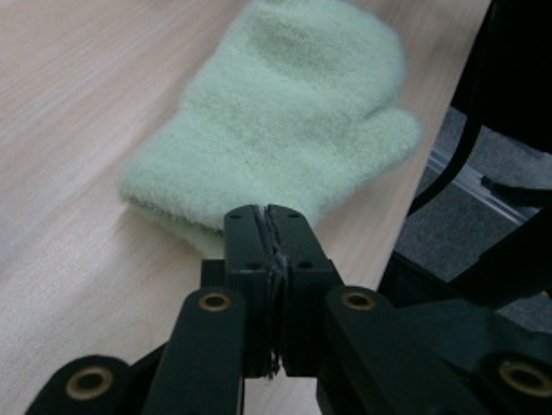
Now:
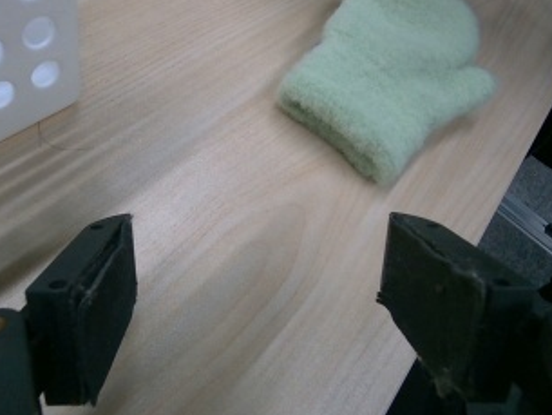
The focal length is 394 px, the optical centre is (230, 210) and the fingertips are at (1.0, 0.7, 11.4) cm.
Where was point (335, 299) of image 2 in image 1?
out of view
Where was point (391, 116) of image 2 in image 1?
[262, 201]
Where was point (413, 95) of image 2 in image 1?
[294, 169]
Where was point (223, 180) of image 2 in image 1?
[43, 310]
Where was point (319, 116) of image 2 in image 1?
[160, 205]
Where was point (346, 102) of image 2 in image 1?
[197, 184]
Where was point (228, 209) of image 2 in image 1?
[50, 351]
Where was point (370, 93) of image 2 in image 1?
[233, 173]
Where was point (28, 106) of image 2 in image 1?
out of view
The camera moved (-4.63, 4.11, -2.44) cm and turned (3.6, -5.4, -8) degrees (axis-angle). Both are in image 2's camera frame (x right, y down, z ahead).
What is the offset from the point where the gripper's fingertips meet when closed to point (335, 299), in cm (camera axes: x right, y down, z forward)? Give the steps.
Same point in image 1: out of view, so can't triangulate
Depth by eye ≈ 13.3 cm
Right of the camera = (x - centre x) · depth / focal length = (335 - 230) · 13.3 / 394 = 3.5 cm
Down from the camera = (y - centre y) · depth / focal length = (299 - 210) · 13.3 / 394 = 3.0 cm
From the fingertips = (right, down, depth) - fingertips = (3.5, 3.0, 13.3) - (1.0, 0.7, 11.4) = (2.5, 2.3, 1.9) cm
Between the fingers? no
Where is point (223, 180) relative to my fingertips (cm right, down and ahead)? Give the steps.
Same point in image 1: (43, 310)
Lens distortion: small
With the camera's turn undone = (43, 310) rotated by (-3.6, 5.4, 8) degrees = (71, 308)
Shift in x = 71 - 223 = -152 px
Pixels from centre = 71 - 230 = -159 px
Depth = (focal length · move right - pixels from centre · move ahead) / shift = (394 · (-4.63) - (-159) · (-2.44)) / (-152) = (-1824.22 - 387.96) / (-152) = -2212.18 / (-152) = 14.6 cm
Right of the camera = (x - centre x) · depth / focal length = (223 - 230) · 14.6 / 394 = -0.3 cm
Down from the camera = (y - centre y) · depth / focal length = (180 - 210) · 14.6 / 394 = -1.1 cm
From the fingertips = (right, down, depth) - fingertips = (-0.3, -1.1, 14.6) - (1.0, 0.7, 11.4) = (-1.3, -1.8, 3.2) cm
Between the fingers? no
